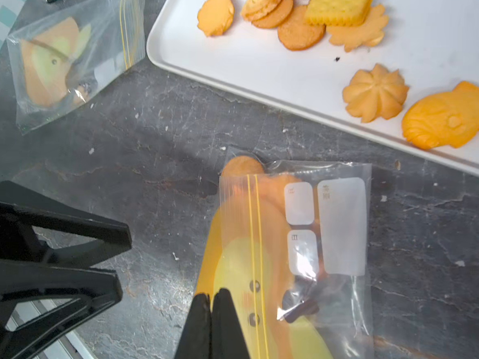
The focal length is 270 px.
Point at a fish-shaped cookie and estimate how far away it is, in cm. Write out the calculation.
Pixel: (444, 120)
Opposite edges: (457, 85), (466, 142)
Span in the image = √((466 − 457)² + (142 − 85)²) = 58 px
True span ≈ 3.6 cm
Distance = focal length × true span ÷ span in the image = 270 × 3.6 ÷ 58 = 16.8 cm
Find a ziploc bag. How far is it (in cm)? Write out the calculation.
Pixel: (286, 252)
Opposite edges: (197, 286), (368, 282)
Span in the image = √((368 − 197)² + (286 − 282)²) = 171 px
True span ≈ 12.3 cm
Distance = focal length × true span ÷ span in the image = 270 × 12.3 ÷ 171 = 19.4 cm
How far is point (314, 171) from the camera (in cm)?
21.6
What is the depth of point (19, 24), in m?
0.500
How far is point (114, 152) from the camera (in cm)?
31.9
